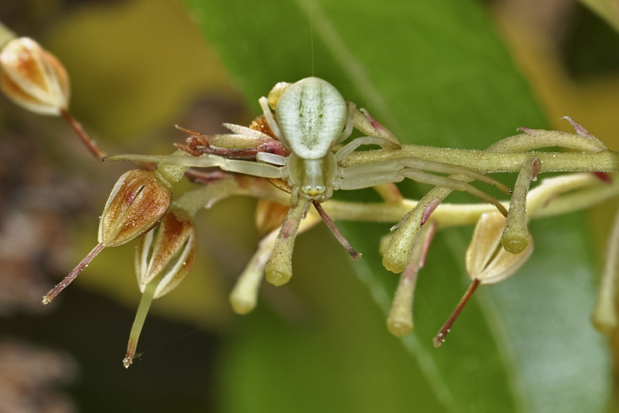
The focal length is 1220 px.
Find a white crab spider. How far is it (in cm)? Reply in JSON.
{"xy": [315, 146], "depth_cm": 7.5}
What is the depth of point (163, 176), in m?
0.082
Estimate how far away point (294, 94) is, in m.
0.077
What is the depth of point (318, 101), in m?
0.076
